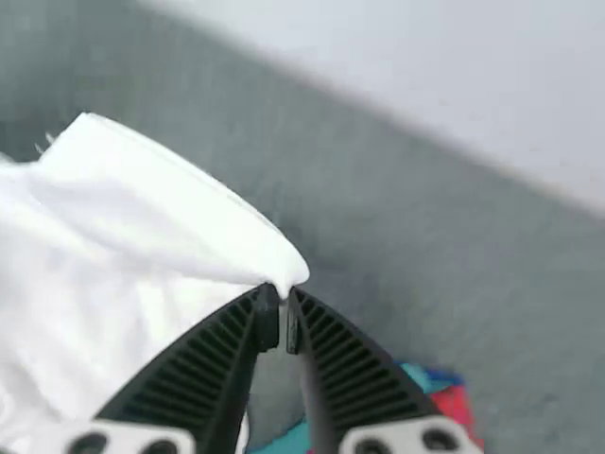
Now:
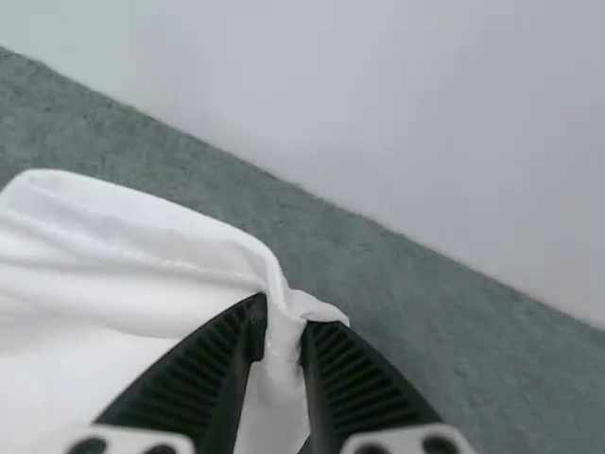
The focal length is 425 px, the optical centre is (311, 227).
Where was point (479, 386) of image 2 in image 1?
[479, 282]
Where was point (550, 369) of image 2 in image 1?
[551, 265]
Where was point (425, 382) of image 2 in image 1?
[425, 279]
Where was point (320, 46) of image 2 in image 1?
out of view
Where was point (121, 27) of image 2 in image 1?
out of view
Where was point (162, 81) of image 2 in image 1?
out of view
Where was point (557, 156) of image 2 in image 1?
[574, 34]
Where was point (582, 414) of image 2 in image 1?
[581, 308]
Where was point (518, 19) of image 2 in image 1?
out of view
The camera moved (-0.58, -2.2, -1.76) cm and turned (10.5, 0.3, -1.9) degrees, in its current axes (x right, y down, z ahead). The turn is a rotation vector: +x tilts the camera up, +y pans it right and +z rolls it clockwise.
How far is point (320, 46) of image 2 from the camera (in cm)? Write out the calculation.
Match in image 1: out of view, so can't triangulate
Depth ~ 39.6 cm
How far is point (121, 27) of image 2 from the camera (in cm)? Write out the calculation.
Match in image 1: out of view, so can't triangulate
Depth ~ 42.8 cm
